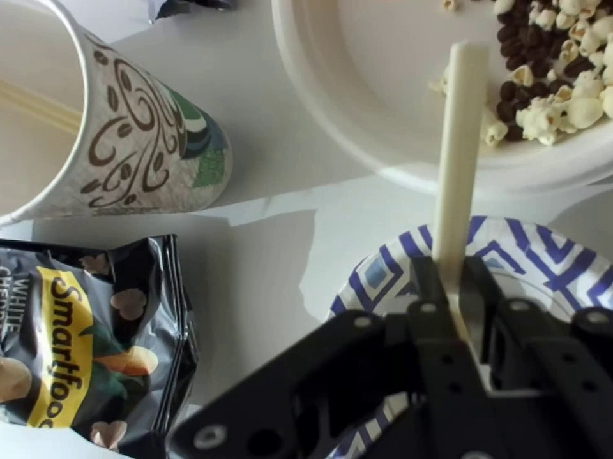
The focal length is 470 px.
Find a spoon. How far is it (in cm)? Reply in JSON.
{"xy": [461, 127], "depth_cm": 14.7}
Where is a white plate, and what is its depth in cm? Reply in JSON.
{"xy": [363, 82], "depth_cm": 25.3}
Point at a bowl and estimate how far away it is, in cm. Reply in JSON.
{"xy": [592, 275], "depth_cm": 18.9}
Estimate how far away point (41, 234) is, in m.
0.31
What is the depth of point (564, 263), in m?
0.19
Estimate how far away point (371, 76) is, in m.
0.25
